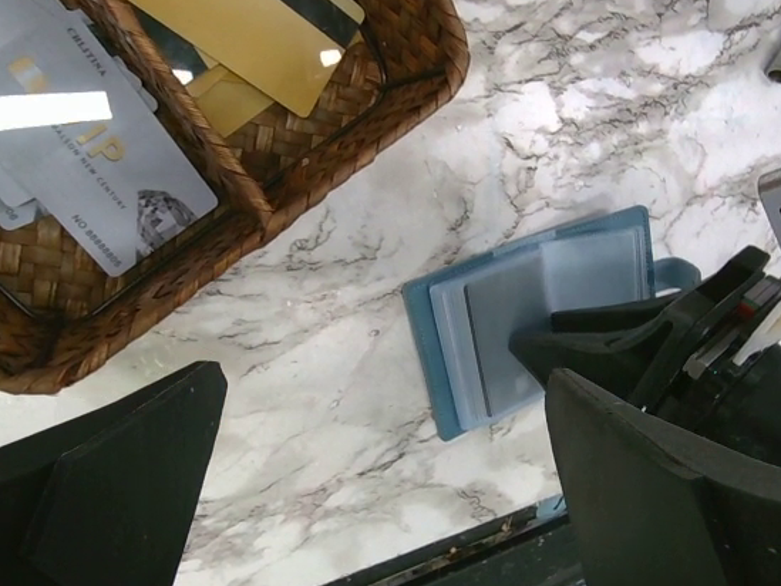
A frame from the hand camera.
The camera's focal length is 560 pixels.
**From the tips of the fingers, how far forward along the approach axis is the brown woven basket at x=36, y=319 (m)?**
0.059m

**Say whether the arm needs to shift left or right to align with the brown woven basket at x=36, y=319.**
Left

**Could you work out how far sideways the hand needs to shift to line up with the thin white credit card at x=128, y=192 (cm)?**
10.3cm left

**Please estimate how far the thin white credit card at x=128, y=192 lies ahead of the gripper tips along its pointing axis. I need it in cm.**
9.8cm

